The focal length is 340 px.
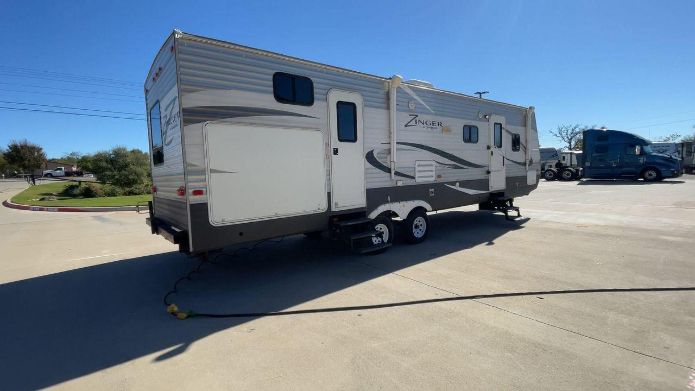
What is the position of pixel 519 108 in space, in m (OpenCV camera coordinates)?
(4.86, -2.47, 9.73)

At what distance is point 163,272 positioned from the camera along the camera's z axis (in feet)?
19.2

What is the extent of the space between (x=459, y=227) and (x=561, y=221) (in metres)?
2.90

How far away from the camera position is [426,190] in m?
7.32

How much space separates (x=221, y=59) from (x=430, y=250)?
490 centimetres

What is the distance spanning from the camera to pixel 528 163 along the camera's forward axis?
33.7 feet

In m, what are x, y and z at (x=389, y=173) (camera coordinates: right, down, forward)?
(0.80, -0.43, 6.57)

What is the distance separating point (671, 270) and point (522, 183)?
5.25 meters

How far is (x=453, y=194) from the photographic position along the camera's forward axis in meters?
7.98

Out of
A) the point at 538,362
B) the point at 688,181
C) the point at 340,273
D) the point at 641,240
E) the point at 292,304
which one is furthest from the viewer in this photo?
the point at 688,181

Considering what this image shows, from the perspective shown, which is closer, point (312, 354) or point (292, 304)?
point (312, 354)

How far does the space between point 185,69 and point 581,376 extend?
202 inches

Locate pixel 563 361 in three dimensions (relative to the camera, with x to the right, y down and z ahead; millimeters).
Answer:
(1861, 1428, 2957)

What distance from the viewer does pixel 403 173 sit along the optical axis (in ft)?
22.3

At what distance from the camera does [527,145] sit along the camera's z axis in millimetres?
10133

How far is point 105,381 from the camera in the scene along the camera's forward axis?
2.88 m

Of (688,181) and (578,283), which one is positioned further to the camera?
(688,181)

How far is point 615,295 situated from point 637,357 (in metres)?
1.54

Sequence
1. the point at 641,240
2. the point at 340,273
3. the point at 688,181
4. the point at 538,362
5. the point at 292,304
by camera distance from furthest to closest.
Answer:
the point at 688,181, the point at 641,240, the point at 340,273, the point at 292,304, the point at 538,362

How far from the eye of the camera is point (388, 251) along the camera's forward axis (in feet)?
22.2

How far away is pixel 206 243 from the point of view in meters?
4.43

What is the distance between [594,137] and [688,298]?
72.5 ft

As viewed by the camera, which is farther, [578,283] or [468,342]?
[578,283]
